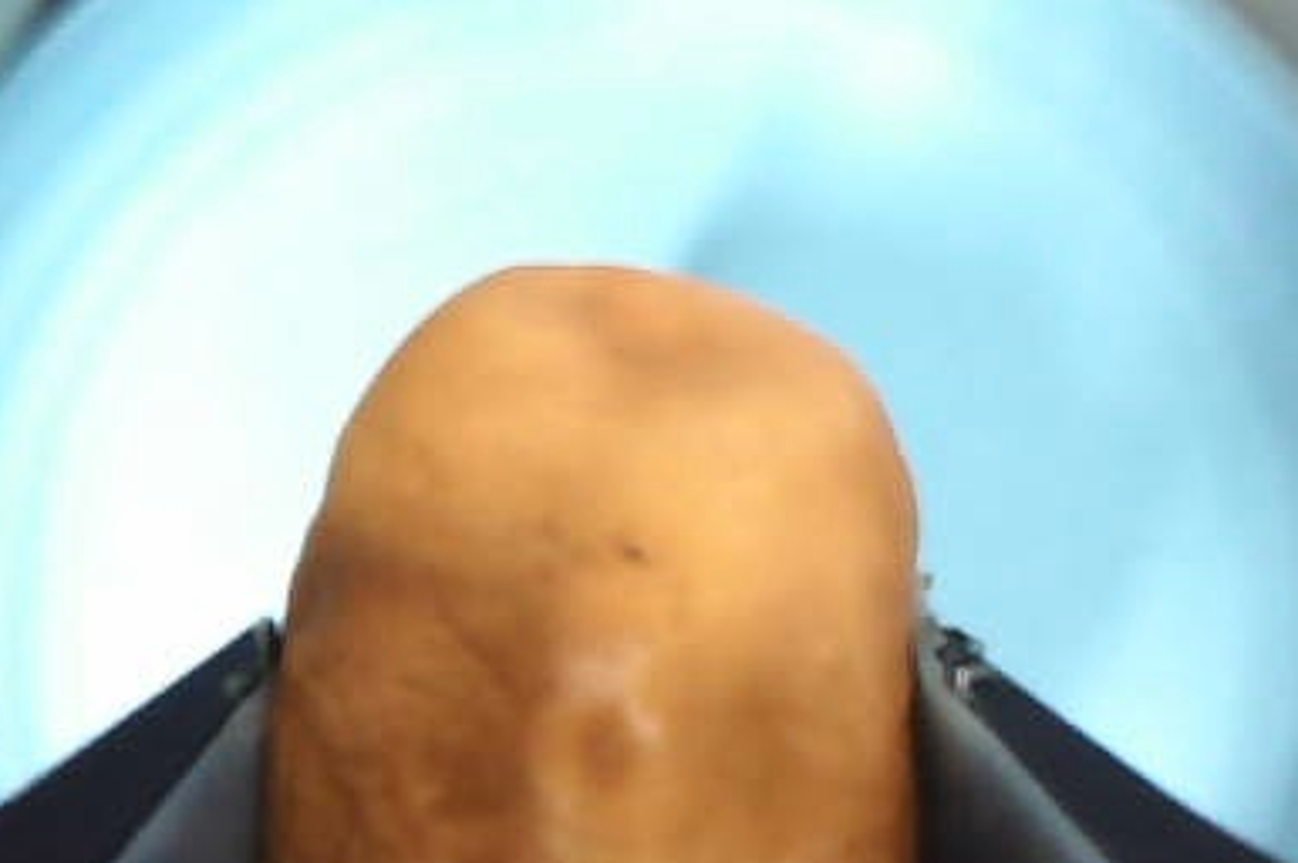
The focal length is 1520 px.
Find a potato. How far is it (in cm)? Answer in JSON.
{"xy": [588, 787], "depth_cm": 9.4}
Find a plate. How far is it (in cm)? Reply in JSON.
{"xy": [783, 52], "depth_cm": 19.6}
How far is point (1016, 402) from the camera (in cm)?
19.6
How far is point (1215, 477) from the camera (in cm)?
19.2
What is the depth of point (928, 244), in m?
0.197
